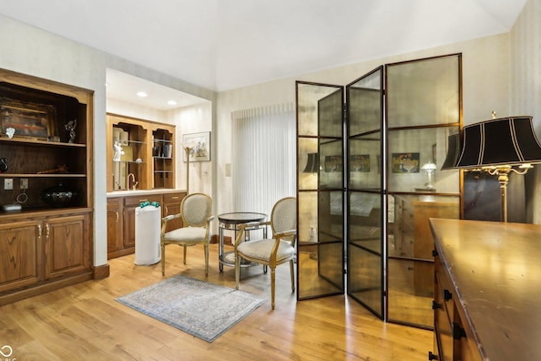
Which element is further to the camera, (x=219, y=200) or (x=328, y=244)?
(x=219, y=200)

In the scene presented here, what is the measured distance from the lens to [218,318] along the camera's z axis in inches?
89.9

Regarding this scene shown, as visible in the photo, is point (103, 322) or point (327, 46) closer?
point (103, 322)

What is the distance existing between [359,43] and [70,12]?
3.12 m

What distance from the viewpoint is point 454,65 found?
2079mm

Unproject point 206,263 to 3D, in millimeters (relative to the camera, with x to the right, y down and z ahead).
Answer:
(-798, 1019, 3253)

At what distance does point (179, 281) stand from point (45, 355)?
53.3 inches

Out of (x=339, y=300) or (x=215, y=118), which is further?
(x=215, y=118)

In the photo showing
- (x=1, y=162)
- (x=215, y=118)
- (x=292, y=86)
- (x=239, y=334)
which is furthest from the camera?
(x=215, y=118)

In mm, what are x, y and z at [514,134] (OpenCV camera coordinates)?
(1405, -267, 1538)

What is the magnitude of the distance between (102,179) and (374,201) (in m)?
3.10

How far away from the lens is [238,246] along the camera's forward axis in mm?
2904

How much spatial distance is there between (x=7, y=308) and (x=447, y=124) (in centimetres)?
419

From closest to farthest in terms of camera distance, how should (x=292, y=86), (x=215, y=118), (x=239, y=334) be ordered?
(x=239, y=334) → (x=292, y=86) → (x=215, y=118)

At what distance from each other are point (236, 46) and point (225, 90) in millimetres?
1051

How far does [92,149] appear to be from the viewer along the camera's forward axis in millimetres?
3079

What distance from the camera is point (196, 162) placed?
4.82 meters

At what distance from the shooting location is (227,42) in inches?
140

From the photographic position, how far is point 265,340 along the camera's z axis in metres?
2.01

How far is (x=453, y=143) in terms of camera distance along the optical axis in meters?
2.06

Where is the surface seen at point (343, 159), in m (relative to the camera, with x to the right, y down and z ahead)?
(0.77, -0.22, 2.78)

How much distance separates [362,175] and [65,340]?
2.80m

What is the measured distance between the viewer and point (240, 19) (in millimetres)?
3150
